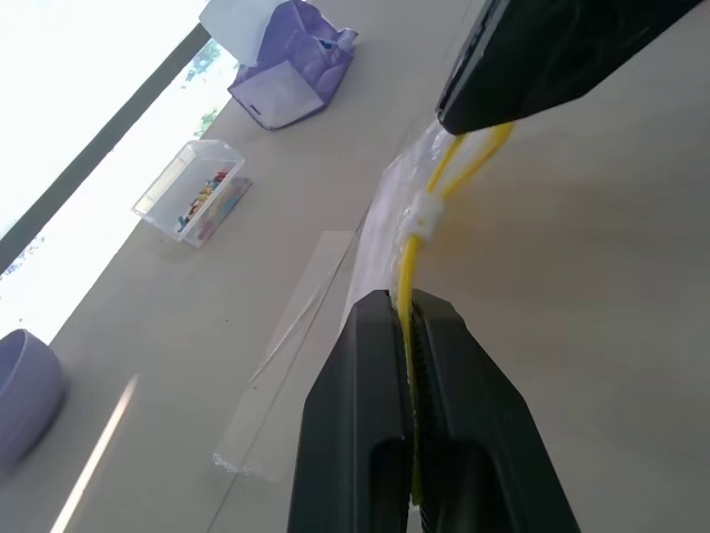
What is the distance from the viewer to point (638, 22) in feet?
0.237

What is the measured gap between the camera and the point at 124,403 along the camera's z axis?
333 mm

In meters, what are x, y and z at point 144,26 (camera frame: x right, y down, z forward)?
(-0.347, -0.412, 0.731)

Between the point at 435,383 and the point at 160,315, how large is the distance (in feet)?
1.205

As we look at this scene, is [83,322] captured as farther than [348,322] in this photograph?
Yes

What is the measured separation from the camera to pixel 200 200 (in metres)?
0.440

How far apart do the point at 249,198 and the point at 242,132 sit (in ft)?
0.519

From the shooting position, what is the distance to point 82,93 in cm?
69.5

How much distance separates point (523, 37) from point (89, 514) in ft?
1.143

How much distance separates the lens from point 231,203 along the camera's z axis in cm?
42.5

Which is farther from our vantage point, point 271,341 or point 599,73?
point 271,341

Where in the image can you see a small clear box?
[191, 194]

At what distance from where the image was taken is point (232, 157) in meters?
0.433

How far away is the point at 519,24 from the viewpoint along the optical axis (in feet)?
0.246

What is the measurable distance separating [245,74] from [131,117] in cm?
40.8

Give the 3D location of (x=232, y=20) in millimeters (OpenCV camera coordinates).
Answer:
(-111, -234, 407)

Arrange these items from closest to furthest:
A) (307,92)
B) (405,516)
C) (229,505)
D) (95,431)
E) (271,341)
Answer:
(405,516), (229,505), (271,341), (95,431), (307,92)

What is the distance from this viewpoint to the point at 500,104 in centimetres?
8.7
